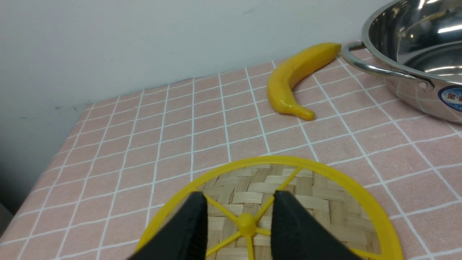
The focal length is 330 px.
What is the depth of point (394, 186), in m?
0.287
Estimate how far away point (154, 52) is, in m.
0.512
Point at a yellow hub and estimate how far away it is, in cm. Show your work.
Location: (246, 220)
Opposite edges: (245, 212), (248, 236)
Apparent size = sqrt((248 - 245)^2 + (236 - 212)^2) = 24 px
Physical size: about 1.8 cm
Distance = focal length * physical size / apparent size = 330 * 1.8 / 24 = 24.8 cm
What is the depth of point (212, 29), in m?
0.497
